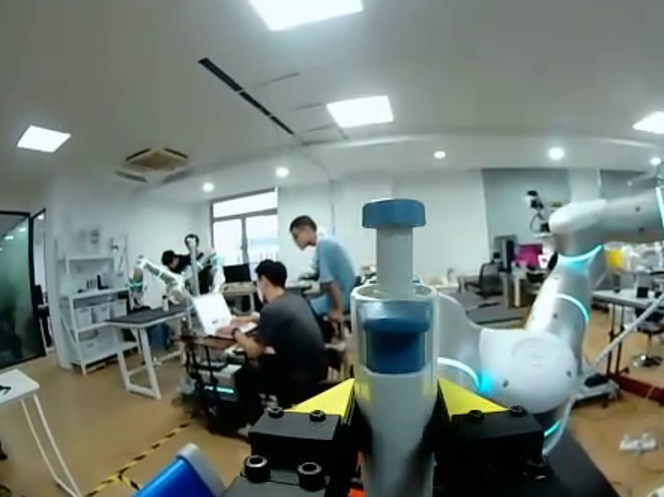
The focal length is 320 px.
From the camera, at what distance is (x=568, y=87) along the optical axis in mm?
2100

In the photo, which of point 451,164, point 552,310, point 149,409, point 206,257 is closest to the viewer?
point 552,310

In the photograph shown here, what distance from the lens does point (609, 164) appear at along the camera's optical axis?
4.015 metres

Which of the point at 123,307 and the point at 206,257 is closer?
the point at 206,257

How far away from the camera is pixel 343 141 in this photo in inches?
151.31

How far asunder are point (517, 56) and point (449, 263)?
374.1 centimetres

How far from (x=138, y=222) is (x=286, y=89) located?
3.641 metres

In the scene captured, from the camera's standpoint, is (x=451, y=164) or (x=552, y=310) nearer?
(x=552, y=310)

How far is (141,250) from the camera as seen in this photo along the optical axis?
15.186ft

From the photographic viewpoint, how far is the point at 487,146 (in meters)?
3.834

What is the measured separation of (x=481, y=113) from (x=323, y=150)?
6.470 ft

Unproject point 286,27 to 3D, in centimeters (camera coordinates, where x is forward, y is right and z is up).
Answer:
(168.5, -36.7, 140.7)

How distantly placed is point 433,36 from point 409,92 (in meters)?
0.876

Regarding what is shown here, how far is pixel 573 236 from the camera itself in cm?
47.1

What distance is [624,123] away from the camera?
2.477 m

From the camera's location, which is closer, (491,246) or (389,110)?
(389,110)

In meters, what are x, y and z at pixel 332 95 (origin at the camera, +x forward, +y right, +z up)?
(2.708, -0.043, 1.407)

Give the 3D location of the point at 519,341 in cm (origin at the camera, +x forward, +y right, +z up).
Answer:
(27.3, 18.7, -9.5)

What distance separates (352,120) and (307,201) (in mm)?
2665

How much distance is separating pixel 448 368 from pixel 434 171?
17.644 ft

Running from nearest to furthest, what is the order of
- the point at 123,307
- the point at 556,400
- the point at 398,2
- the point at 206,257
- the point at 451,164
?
the point at 556,400
the point at 398,2
the point at 206,257
the point at 123,307
the point at 451,164

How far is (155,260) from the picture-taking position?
4934mm

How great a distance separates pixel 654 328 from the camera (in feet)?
5.336
